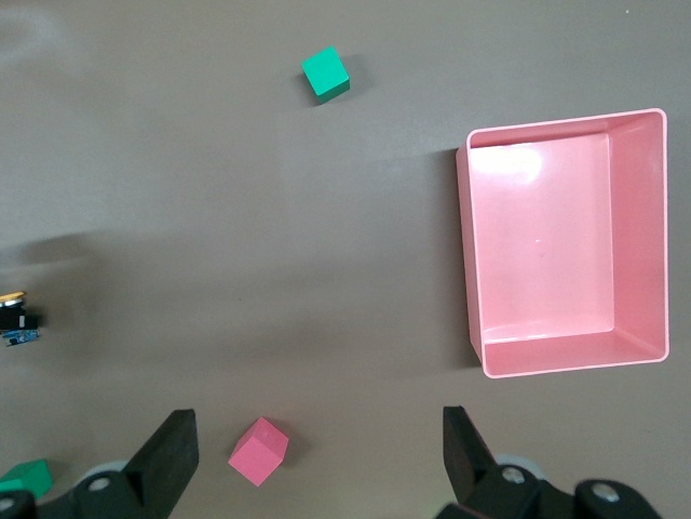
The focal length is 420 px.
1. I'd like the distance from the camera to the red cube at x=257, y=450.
Around 61.8 centimetres
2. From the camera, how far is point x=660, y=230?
Around 53.0 centimetres
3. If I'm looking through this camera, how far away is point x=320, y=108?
Around 60.5 centimetres
